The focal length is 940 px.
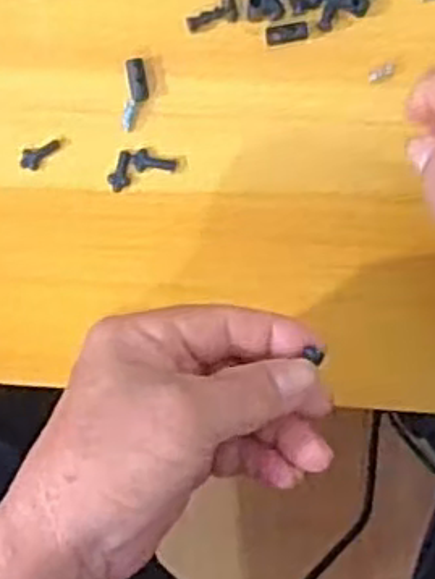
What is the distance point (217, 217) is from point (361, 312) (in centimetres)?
10.4

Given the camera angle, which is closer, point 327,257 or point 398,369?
point 327,257

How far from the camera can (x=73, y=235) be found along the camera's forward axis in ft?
1.45

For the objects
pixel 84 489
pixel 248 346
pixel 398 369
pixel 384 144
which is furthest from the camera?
pixel 398 369

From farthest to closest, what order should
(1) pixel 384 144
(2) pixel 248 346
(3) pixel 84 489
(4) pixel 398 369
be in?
1. (4) pixel 398 369
2. (1) pixel 384 144
3. (2) pixel 248 346
4. (3) pixel 84 489

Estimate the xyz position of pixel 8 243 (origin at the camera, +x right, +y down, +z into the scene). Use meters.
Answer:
(-0.099, -0.022, 0.442)

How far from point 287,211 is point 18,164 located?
127 mm

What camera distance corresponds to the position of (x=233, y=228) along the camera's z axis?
0.44 metres

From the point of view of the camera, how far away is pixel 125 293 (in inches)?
17.32

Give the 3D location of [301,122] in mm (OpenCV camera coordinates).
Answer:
(36, -74, 441)

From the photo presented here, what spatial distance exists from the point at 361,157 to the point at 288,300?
0.07 metres

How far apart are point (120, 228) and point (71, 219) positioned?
23 millimetres

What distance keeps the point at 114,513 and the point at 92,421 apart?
0.03 m

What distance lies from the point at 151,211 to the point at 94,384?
128 mm

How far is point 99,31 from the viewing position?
0.44m

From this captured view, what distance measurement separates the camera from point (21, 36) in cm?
44.3

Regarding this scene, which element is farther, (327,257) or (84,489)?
(327,257)

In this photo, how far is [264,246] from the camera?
44.4 centimetres

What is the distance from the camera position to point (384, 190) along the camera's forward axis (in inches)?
17.28

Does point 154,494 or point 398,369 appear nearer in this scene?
point 154,494

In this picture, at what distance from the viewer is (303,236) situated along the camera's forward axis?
44.4 cm

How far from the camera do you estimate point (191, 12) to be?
1.455 feet

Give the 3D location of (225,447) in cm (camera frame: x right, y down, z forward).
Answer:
(0.3, 6.3, 37.5)
